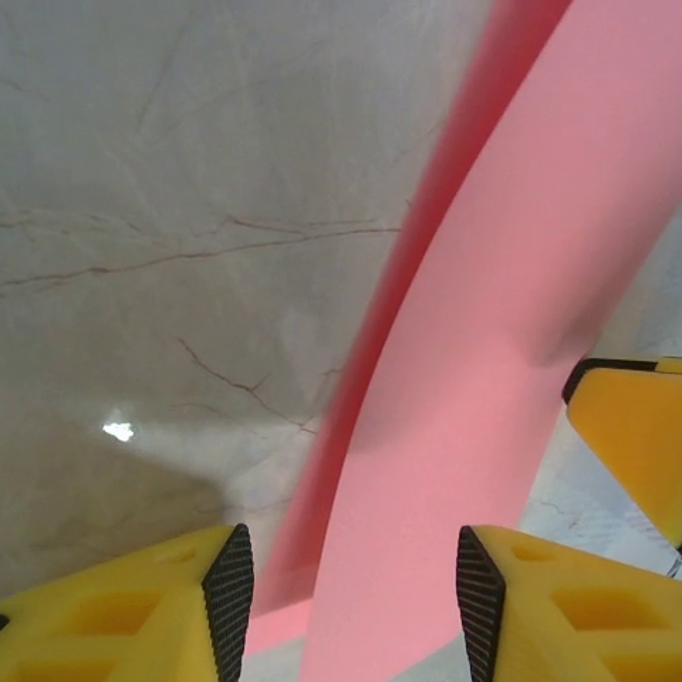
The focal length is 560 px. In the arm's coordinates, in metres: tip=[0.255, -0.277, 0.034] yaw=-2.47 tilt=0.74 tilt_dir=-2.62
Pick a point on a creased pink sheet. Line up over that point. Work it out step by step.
Creased pink sheet: at (601, 142)
Spot straight below the gripper: (291, 496)
Offset right in the picture ≈ 0.084 m
Offset up in the picture ≈ 0.052 m
Picture right, in the arm's axes = (cos(yaw), sin(yaw)) = (cos(-2.47), sin(-2.47)) = (-0.783, -0.622)
Picture up, in the arm's axes = (-sin(yaw), cos(yaw)) = (0.622, -0.783)
Move = offset right · picture right + offset up · picture up = 0.084 · (-0.783, -0.622) + 0.052 · (0.622, -0.783) = (-0.033, -0.093) m
Goal = tip + move = (0.255, -0.277) + (-0.033, -0.093) = (0.222, -0.370) m
Length of the move = √((-0.033)² + (-0.093)²) = 0.099 m
Lined up before the move (within 0.02 m)? 0.099 ≥ 0.02, so no
